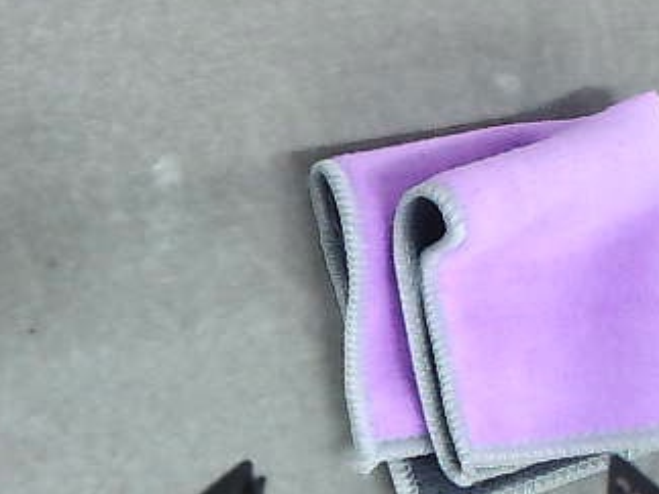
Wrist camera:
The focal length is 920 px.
| pixel (496, 94) → the folded clothes at (539, 301) length | 79 millimeters |
| line length pixel (380, 446) to pixel (482, 158) | 99 millimeters |
| viewer distance to pixel (482, 158) | 304 millimeters |
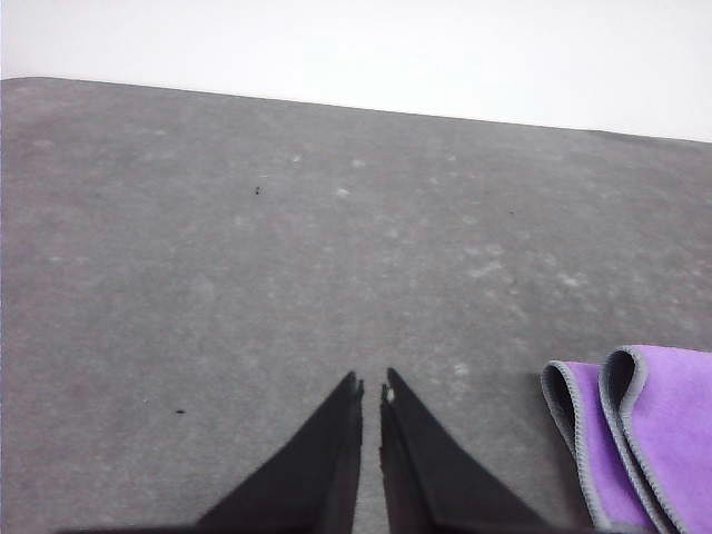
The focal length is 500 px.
| the cloth at (634, 434) → pixel (330, 115) length | 553 millimeters |
| line length pixel (66, 119) to pixel (602, 349) | 575 millimeters |
| viewer distance to the cloth at (634, 434) | 246 millimeters |
